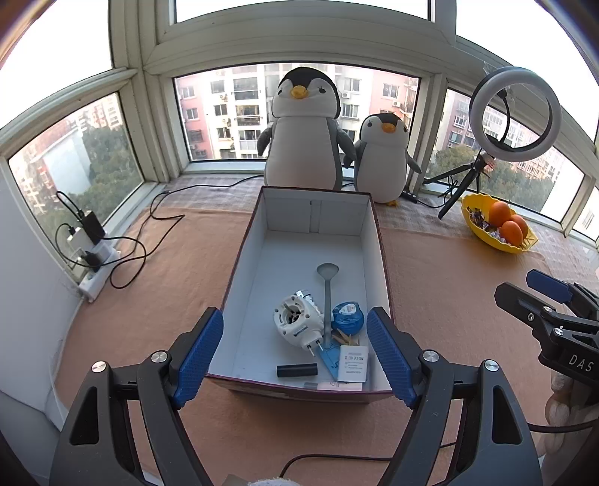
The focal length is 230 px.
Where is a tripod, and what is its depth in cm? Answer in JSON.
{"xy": [462, 187], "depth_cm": 44.1}
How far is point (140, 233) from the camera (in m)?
0.455
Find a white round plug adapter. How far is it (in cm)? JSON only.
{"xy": [298, 322], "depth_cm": 26.8}
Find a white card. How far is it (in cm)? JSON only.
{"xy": [352, 368], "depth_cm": 24.3}
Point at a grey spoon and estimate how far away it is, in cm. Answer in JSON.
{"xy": [327, 295], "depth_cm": 34.4}
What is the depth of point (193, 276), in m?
0.378
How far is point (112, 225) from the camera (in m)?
0.445
